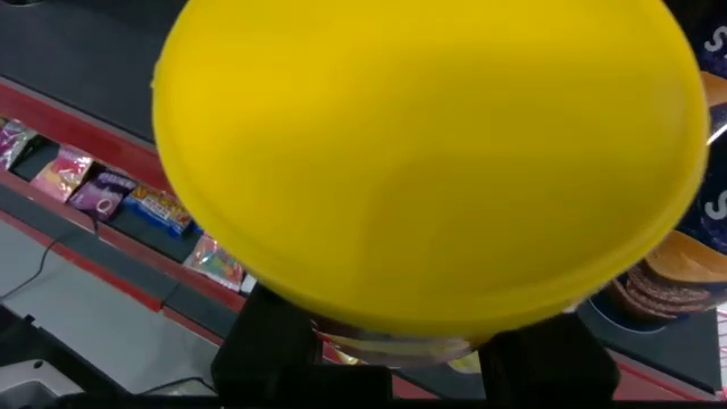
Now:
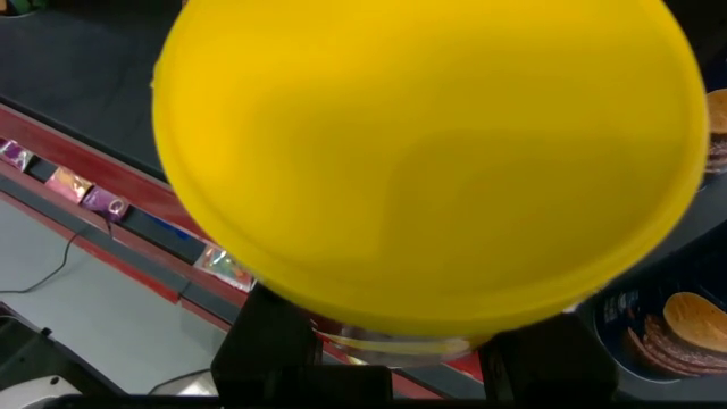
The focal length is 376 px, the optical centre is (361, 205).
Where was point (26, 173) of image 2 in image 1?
[11, 171]
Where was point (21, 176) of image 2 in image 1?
[5, 176]
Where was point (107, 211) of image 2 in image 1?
[94, 210]
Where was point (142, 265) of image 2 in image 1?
[125, 272]
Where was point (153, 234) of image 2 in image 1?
[142, 233]
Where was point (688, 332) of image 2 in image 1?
[665, 267]
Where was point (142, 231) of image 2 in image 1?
[130, 230]
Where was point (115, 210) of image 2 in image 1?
[103, 209]
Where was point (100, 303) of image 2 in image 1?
[77, 312]
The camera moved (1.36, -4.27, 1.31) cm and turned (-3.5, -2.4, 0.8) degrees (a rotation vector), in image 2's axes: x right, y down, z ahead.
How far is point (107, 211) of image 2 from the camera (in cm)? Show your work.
In image 1: (94, 210)
Lens distortion: small
Corrected for the turn = (94, 210) rotated by (3.5, 2.4, -0.8) degrees = (117, 191)
Shift in y = 191 - 211 = -20 px
Pixels from centre = 191 - 205 = -14 px
Depth = (focal length * move down - pixels from centre * move ahead) / shift = (376 * (-4.27) - (-14) * 1.31) / (-20) = (-1605.52 - (-18.34)) / (-20) = -1587.18 / (-20) = 79.4 cm
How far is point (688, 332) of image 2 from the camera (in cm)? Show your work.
In image 1: (665, 267)
Lens distortion: small
Corrected for the turn = (665, 267) rotated by (3.5, 2.4, -0.8) degrees = (690, 241)
Shift in y = 241 - 332 = -91 px
Pixels from centre = 241 - 205 = 36 px
Depth = (focal length * move down - pixels from centre * move ahead) / shift = (376 * (-4.27) - 36 * 1.31) / (-91) = (-1605.52 - 47.16) / (-91) = -1652.68 / (-91) = 18.2 cm
